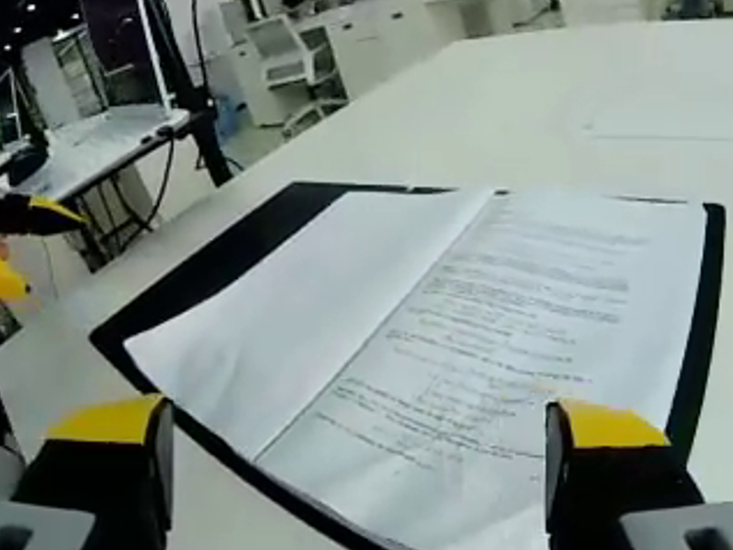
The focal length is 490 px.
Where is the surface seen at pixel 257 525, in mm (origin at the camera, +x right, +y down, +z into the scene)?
(-54, 133, 228)

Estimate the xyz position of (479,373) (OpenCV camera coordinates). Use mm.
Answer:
(62, 55, 261)

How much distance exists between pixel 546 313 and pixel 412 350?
8.3 cm

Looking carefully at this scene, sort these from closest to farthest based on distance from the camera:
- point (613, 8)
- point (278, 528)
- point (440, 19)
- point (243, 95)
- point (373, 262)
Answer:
point (278, 528)
point (373, 262)
point (613, 8)
point (440, 19)
point (243, 95)

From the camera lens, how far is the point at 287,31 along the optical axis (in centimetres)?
299.7

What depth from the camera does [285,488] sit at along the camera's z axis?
244 mm

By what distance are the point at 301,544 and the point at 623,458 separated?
7.12 inches

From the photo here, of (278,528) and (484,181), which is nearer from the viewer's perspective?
(278,528)

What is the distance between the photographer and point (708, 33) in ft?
2.111

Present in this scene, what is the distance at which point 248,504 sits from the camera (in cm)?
24.1

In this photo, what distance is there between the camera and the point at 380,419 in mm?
255

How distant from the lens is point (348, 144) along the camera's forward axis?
67.6cm

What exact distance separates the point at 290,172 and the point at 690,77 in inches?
22.57

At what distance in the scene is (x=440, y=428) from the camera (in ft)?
0.782

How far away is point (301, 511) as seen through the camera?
230 millimetres

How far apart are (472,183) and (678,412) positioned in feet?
1.027

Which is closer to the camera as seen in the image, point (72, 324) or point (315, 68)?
point (72, 324)

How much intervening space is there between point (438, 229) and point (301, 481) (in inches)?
9.41

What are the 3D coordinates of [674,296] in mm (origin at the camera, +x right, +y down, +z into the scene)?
(183, 20, 252)

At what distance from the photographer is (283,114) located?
3.409 m

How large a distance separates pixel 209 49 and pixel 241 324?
398.7 cm

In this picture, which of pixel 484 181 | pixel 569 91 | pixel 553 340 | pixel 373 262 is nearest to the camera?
pixel 553 340

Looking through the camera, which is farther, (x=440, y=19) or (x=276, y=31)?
(x=276, y=31)
